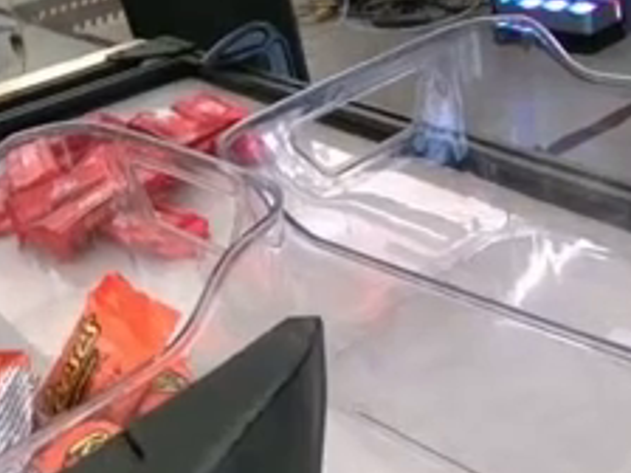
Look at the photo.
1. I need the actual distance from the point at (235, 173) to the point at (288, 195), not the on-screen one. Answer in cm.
Approximately 3.4 centimeters.
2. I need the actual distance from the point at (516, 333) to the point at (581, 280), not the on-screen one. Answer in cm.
Approximately 4.8 centimeters.
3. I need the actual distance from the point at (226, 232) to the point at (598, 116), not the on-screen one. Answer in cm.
Approximately 21.7 centimeters.
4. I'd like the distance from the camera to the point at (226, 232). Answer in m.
Roughly 0.521 meters.
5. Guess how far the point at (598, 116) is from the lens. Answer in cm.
Close to 49.1 centimeters.
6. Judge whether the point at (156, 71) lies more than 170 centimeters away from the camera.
no
